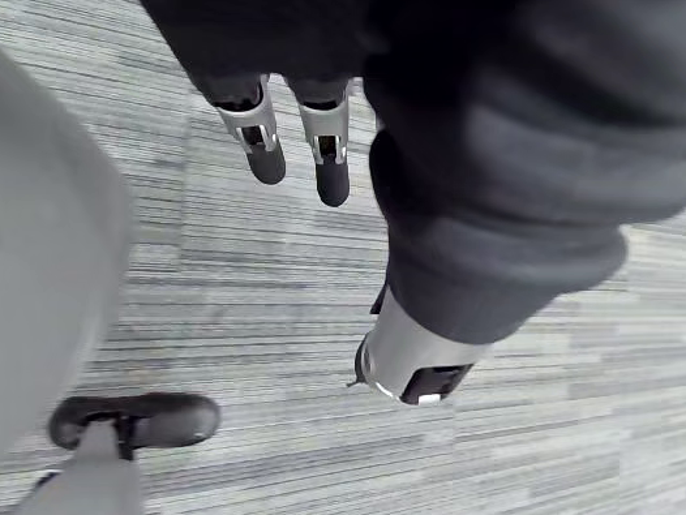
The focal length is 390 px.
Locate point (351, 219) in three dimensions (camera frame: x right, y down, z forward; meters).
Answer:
(0.015, -0.059, 0.616)

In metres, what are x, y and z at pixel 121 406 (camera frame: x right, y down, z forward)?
(-0.276, 0.187, 0.529)

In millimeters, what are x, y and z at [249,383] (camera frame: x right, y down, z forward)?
(-133, 183, 589)

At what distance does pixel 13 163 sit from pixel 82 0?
1.388ft

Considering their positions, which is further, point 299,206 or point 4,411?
point 299,206

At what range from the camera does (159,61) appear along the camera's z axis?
0.519 meters

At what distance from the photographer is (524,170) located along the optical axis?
5.9cm

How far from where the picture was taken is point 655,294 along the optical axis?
0.898 m

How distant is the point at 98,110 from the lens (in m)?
0.505

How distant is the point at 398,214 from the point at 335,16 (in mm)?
38

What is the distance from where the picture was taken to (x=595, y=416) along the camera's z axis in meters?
0.848

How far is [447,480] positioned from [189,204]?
645 mm

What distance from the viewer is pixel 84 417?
0.504 meters

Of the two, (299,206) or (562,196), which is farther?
(299,206)

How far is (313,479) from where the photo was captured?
62.9 cm

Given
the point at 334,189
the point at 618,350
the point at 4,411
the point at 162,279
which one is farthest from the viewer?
the point at 618,350

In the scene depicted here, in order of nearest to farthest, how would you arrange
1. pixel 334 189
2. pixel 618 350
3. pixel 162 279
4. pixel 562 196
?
pixel 562 196
pixel 334 189
pixel 162 279
pixel 618 350

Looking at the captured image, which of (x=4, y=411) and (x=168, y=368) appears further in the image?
(x=168, y=368)

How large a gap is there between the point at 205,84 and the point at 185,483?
60.0 centimetres

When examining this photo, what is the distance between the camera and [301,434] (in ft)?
2.031

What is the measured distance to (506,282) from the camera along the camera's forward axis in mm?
81

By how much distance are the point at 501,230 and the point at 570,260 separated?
0.021m

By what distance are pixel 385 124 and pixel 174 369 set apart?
0.562 m
